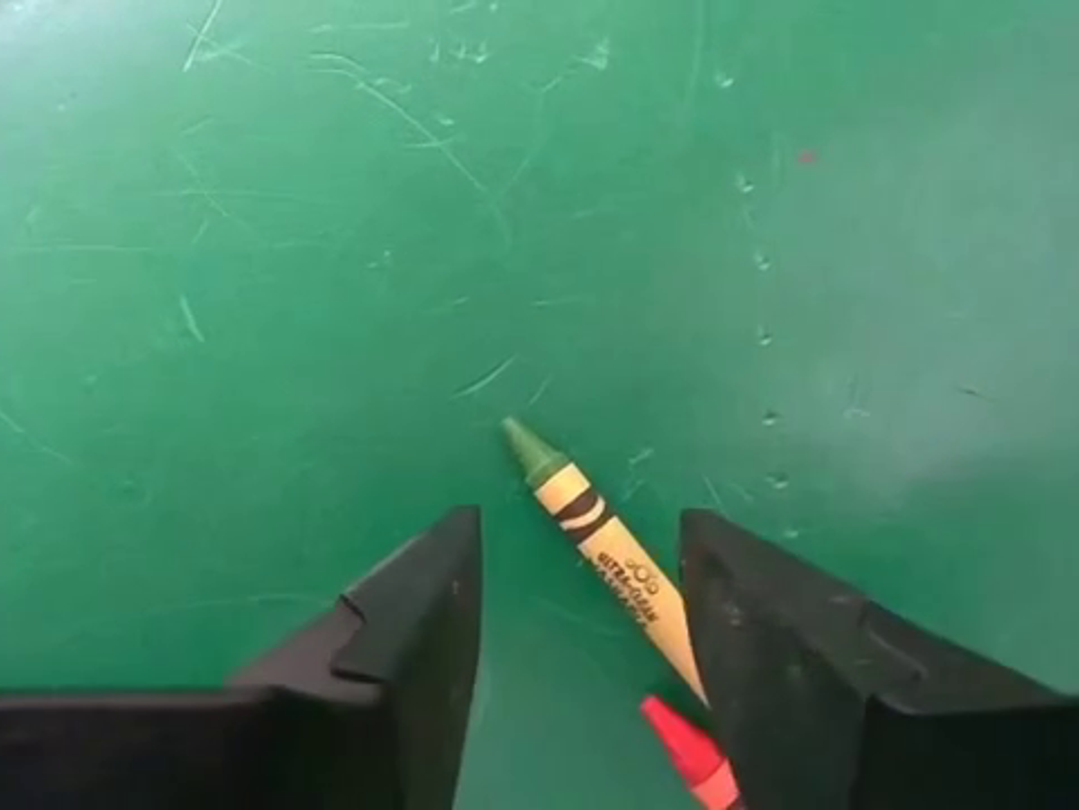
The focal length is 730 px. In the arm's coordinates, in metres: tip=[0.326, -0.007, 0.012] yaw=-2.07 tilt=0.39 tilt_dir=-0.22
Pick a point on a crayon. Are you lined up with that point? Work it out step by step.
Crayon: at (567, 496)
Going straight down, the gripper lands at: (586, 528)
Error right in the picture ≈ -0.004 m
Error up in the picture ≈ 0.005 m
Picture right, in the arm's axes = (cos(yaw), sin(yaw)) = (cos(-2.07), sin(-2.07)) = (-0.479, -0.878)
Picture up, in the arm's axes = (-sin(yaw), cos(yaw)) = (0.878, -0.479)
Move = error right × picture right + error up × picture up = -0.004 × (-0.479, -0.878) + 0.005 × (0.878, -0.479) = (0.006, 0.001) m
Target = tip + move = (0.326, -0.007) + (0.006, 0.001) = (0.332, -0.006) m
Length of the move = √(0.006² + 0.001²) = 0.006 m
Lined up (within 0.02 m)? 0.006 < 0.02, so yes
